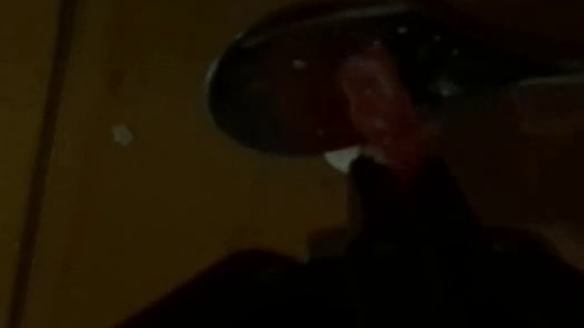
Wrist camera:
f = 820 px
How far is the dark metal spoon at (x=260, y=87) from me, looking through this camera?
15.0 centimeters
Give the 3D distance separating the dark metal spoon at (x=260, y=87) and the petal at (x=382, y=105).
2.3 centimeters
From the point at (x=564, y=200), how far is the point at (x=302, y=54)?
7.4 centimeters
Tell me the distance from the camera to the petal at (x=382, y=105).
15.2 centimeters
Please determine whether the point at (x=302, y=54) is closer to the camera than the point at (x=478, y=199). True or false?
true
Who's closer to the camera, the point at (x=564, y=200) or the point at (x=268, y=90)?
the point at (x=268, y=90)
